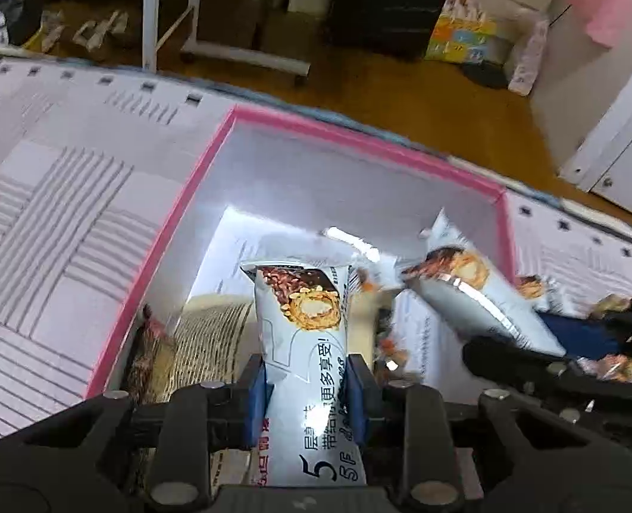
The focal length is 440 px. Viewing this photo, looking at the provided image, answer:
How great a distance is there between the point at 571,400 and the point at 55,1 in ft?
5.809

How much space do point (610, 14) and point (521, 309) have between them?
1.350m

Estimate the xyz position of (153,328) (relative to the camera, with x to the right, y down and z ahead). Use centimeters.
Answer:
(-8.2, 3.6, 21.3)

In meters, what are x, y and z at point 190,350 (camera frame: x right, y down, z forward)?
(-0.067, 0.050, 0.228)

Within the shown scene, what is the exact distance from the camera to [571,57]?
4.148 ft

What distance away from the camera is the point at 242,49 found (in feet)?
4.020

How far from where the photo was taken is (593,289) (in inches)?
16.30

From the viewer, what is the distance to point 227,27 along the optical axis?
121.7 centimetres

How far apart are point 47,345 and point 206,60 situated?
3.708 ft

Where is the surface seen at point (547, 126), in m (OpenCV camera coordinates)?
(0.842, -0.470, 1.409)

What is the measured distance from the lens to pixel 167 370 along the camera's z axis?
214 millimetres

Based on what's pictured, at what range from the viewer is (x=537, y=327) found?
0.174 metres

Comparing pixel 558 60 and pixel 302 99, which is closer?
pixel 302 99

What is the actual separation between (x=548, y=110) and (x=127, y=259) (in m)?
1.580

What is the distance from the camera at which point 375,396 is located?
0.365ft

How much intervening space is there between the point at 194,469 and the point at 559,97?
1.659 meters

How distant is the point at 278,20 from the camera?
142.6 cm

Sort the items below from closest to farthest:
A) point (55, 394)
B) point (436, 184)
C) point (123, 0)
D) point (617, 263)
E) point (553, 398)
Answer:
point (553, 398), point (55, 394), point (436, 184), point (617, 263), point (123, 0)

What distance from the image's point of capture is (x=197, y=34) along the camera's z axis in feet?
3.908

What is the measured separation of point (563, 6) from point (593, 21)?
360mm

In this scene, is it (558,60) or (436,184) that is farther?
(558,60)

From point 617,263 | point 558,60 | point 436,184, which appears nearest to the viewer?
point 436,184

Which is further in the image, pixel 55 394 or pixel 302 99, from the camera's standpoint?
pixel 302 99
